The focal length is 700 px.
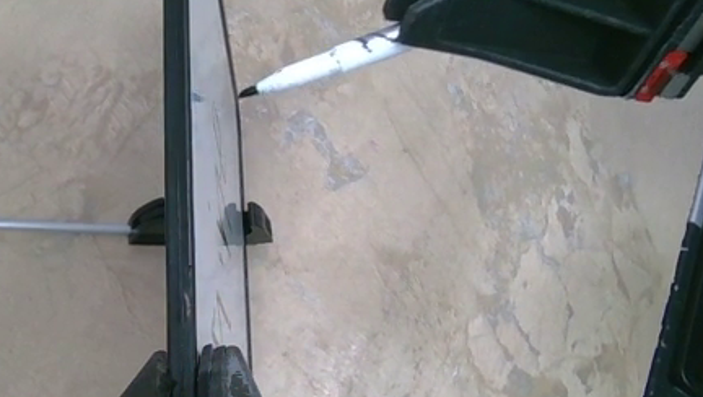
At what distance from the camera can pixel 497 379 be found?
0.419 metres

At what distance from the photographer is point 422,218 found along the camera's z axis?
435mm

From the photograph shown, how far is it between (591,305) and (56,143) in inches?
13.64

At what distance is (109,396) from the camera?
0.309m

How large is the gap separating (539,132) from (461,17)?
29.3 centimetres

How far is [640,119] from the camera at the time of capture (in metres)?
0.568

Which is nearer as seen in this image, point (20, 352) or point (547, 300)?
point (20, 352)

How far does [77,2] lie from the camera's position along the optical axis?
37.3 cm

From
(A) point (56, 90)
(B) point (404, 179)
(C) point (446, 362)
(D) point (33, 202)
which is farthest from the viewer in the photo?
(B) point (404, 179)

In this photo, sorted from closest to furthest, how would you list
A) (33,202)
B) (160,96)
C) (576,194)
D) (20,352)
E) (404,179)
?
(20,352) < (33,202) < (160,96) < (404,179) < (576,194)

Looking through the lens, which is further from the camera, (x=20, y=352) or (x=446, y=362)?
(x=446, y=362)

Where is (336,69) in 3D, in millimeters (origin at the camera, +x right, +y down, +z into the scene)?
(-6, -43, 238)

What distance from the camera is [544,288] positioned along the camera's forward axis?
462mm

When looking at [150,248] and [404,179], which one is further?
[404,179]

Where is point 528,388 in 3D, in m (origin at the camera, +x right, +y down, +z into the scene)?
(0.103, 0.113, 0.428)

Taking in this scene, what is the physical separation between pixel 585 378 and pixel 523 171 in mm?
137

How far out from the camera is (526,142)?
0.500 meters

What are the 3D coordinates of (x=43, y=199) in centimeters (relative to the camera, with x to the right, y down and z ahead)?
(-15.1, 0.0, 32.5)

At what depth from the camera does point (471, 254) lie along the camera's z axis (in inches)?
17.44

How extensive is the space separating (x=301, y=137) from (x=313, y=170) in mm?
21

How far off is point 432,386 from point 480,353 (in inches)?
1.62

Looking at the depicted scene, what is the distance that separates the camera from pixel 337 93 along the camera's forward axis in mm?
438

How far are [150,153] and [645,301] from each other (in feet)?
1.132
